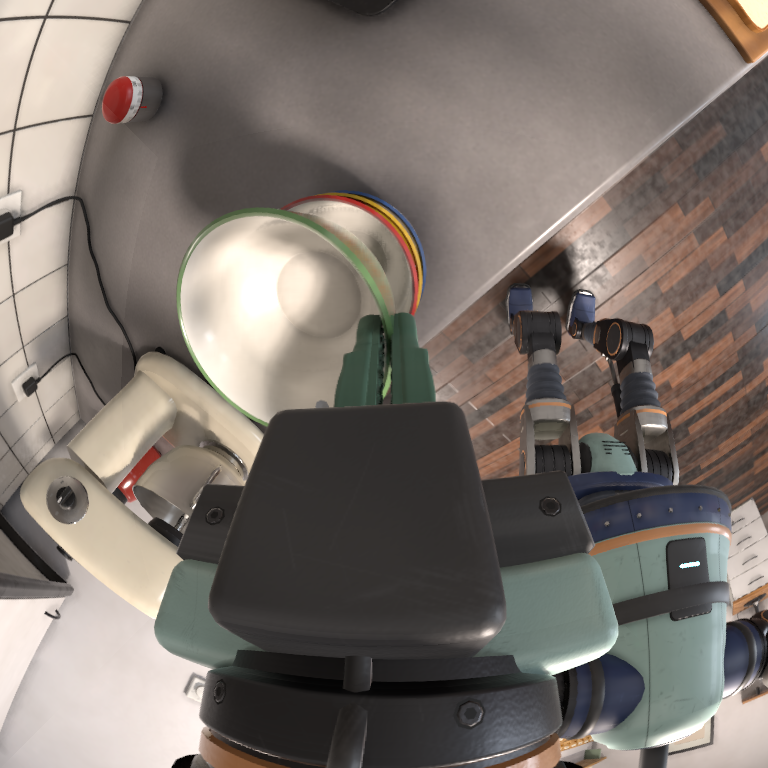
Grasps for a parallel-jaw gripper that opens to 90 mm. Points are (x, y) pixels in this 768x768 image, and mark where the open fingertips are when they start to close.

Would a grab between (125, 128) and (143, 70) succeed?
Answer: Yes

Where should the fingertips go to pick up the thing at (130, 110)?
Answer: [[127, 130], [139, 68]]

